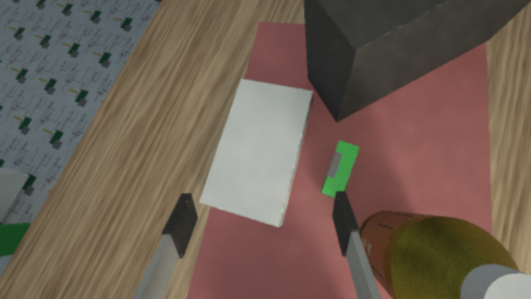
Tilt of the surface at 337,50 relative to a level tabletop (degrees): 90 degrees
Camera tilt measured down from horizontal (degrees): 72 degrees
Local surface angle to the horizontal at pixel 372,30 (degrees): 0 degrees
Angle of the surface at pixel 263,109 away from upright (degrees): 90 degrees
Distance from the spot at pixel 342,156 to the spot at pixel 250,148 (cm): 9.5 cm
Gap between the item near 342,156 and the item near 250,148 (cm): 3.1 cm
